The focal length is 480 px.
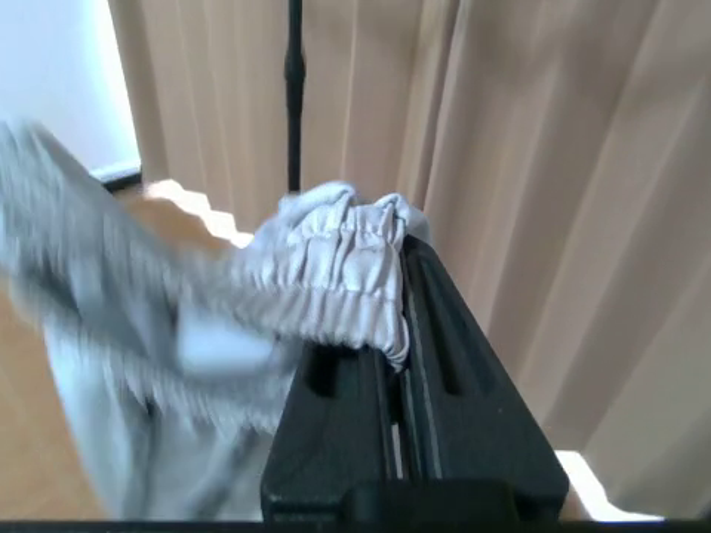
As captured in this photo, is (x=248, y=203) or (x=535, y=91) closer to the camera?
(x=535, y=91)

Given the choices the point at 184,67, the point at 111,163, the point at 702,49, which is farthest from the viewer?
the point at 111,163

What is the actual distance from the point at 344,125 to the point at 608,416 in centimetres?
78.8

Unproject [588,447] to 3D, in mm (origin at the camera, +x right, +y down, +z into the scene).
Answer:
(493, 384, 1018)

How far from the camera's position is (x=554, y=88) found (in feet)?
2.290

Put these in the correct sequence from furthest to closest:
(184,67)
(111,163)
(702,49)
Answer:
(111,163) → (184,67) → (702,49)

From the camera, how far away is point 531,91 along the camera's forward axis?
2.419 feet

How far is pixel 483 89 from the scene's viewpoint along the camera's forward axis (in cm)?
77.4

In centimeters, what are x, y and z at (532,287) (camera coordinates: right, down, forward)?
(32.7, 3.9, 89.5)

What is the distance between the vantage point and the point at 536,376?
1016 mm

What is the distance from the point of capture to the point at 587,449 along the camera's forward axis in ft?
3.355

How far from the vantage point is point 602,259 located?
0.801 meters

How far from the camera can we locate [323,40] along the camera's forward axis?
0.937 metres

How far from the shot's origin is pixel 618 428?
954 millimetres

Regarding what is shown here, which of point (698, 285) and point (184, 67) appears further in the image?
point (184, 67)

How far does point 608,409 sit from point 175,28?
1.265 metres

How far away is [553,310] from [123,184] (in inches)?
63.13

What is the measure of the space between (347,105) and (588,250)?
53.2 centimetres

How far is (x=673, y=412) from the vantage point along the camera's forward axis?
0.859 metres

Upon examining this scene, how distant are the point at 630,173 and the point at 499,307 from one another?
1.115ft

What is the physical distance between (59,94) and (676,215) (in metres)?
1.789

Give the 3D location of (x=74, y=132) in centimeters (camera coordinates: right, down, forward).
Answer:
(-100.7, -48.1, 168.9)
